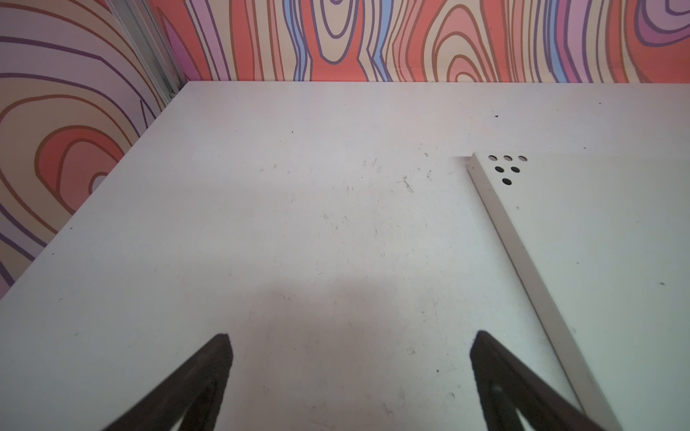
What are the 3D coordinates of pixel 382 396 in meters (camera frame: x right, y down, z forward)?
(0.020, 0.098, 0.137)

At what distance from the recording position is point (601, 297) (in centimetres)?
15.4

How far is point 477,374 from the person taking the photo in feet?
0.30

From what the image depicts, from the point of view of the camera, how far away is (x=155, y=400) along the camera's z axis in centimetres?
6.3

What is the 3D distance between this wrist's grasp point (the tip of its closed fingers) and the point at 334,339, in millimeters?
67

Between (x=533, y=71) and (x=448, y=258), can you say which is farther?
(x=533, y=71)

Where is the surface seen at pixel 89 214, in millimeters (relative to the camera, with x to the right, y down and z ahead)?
(-235, 2, 221)

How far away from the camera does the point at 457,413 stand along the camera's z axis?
0.13 metres

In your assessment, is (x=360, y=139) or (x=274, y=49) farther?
(x=274, y=49)

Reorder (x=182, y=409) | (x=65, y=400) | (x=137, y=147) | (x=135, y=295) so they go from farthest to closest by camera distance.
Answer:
(x=137, y=147)
(x=135, y=295)
(x=65, y=400)
(x=182, y=409)

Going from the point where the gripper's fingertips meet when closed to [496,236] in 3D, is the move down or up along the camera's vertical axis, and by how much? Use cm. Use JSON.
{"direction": "up", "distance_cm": 3.2}

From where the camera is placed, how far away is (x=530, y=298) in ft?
0.56

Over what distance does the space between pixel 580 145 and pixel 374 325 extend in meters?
0.31

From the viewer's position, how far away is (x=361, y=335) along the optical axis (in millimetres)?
156

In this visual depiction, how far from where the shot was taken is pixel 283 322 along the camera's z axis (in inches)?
6.37

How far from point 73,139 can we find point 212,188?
0.604ft

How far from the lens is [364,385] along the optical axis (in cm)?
14.0

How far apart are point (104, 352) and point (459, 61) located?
51.0 centimetres

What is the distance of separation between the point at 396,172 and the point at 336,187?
6.5 cm

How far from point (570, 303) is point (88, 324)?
12.40 inches

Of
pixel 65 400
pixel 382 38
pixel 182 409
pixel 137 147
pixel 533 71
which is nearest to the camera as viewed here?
pixel 182 409

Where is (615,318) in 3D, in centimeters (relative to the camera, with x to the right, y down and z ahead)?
(16.4, 6.1, 14.8)

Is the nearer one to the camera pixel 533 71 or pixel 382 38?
pixel 382 38

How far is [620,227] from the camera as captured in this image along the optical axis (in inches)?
7.44

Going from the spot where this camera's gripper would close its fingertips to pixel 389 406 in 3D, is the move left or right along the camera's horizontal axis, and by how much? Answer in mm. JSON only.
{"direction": "right", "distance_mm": 25}

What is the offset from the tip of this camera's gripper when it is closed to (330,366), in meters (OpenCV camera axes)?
(-0.009, 0.037, 0.052)

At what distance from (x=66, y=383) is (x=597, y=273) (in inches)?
13.42
